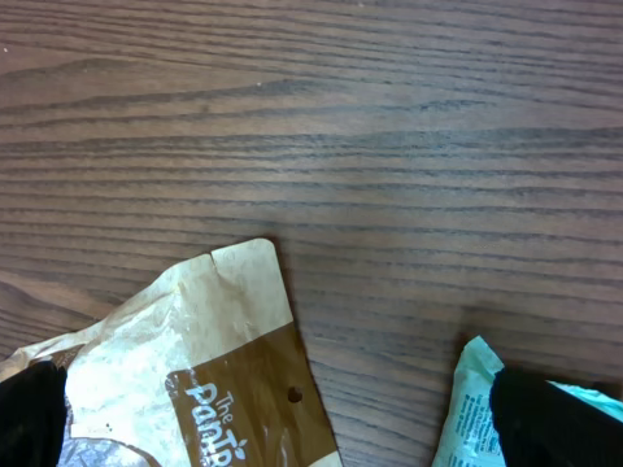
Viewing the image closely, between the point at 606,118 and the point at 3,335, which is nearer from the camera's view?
the point at 606,118

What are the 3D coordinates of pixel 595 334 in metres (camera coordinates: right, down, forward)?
(0.123, 0.044, 0.187)

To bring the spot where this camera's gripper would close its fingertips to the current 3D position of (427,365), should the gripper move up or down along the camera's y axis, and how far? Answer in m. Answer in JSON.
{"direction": "down", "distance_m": 0.027}

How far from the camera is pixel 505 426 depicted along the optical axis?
0.092 meters

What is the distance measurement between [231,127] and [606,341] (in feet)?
0.633

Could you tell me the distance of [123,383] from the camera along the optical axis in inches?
7.06

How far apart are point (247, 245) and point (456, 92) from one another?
0.372ft

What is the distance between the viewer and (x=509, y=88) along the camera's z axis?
183 millimetres

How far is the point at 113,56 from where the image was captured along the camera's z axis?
0.204m

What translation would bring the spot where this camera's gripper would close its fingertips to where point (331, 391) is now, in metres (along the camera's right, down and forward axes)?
(0.014, 0.042, 0.110)

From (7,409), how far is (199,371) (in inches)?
4.30

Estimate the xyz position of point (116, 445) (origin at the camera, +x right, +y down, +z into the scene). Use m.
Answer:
(-0.088, 0.095, 0.184)

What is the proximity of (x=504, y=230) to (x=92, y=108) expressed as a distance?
8.11 inches

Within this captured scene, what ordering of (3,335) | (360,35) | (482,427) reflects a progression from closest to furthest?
(482,427) → (360,35) → (3,335)

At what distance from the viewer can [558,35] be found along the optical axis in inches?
7.03

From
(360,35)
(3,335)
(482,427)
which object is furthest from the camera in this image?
(3,335)

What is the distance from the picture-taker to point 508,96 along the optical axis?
0.183 metres

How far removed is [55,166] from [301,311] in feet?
0.489

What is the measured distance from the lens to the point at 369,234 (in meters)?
0.196

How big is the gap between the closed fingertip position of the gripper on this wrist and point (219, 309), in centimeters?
9.3

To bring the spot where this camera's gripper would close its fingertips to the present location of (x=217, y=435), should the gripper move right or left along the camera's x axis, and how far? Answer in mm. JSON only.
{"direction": "left", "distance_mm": 36}

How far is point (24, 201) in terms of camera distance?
217mm

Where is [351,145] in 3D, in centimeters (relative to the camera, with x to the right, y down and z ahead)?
(1.8, -4.0, 19.3)

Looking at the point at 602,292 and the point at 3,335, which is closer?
the point at 602,292

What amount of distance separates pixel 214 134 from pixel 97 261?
0.091 metres

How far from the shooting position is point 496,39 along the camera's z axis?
18.2 centimetres
